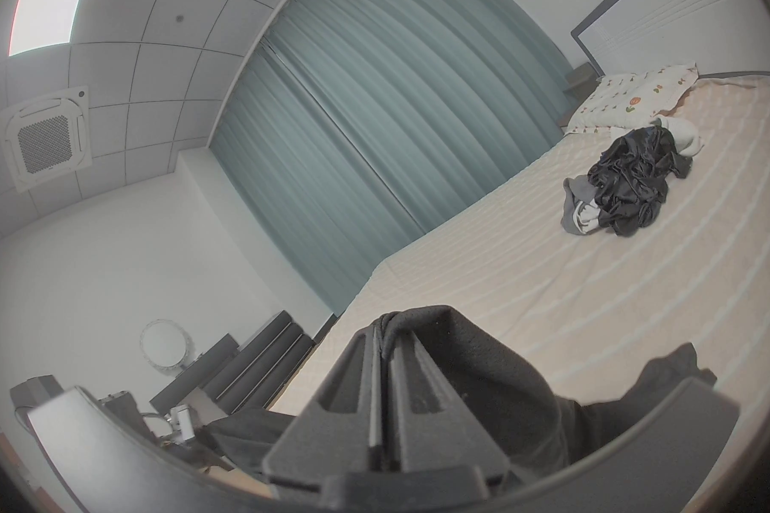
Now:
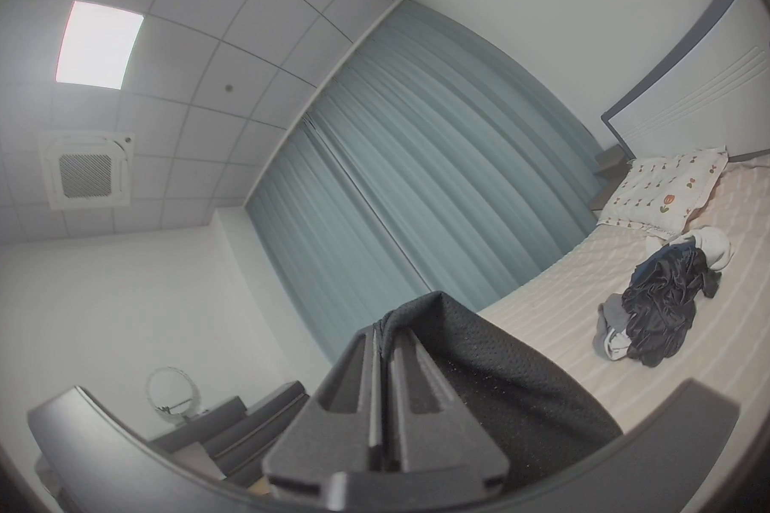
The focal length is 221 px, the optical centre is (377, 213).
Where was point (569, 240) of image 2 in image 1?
[536, 151]
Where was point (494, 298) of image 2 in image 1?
[462, 207]
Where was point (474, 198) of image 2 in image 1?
[441, 110]
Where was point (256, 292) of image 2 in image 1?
[231, 229]
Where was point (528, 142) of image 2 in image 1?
[497, 55]
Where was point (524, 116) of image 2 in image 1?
[493, 29]
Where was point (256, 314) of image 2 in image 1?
[233, 252]
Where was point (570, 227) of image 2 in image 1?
[537, 140]
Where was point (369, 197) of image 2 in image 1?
[334, 116]
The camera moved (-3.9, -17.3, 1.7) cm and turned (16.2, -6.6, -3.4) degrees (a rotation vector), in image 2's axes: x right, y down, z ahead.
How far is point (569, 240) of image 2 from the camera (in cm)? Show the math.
Same point in image 1: (536, 151)
Lens distortion: too large to triangulate
Depth ~ 123.8 cm
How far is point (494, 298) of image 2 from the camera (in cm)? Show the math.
Same point in image 1: (462, 207)
Lens distortion: too large to triangulate
Depth ~ 150.3 cm
